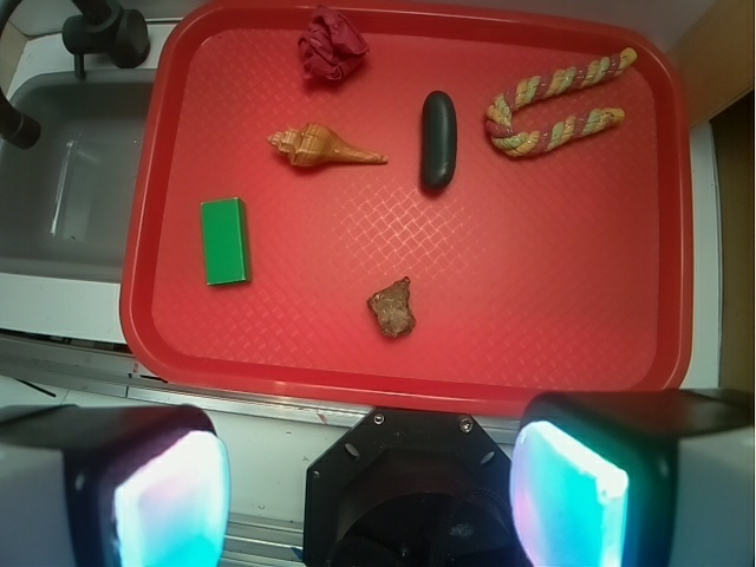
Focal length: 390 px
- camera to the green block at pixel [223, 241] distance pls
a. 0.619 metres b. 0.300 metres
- b. 0.300 metres
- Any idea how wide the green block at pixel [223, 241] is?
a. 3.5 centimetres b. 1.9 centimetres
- a. 3.5 centimetres
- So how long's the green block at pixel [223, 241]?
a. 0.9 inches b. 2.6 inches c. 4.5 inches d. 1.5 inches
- b. 2.6 inches
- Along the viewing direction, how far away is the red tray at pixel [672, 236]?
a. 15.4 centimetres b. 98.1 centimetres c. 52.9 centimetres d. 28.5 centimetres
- d. 28.5 centimetres
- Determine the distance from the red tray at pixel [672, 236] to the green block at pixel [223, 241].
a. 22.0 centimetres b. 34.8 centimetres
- b. 34.8 centimetres
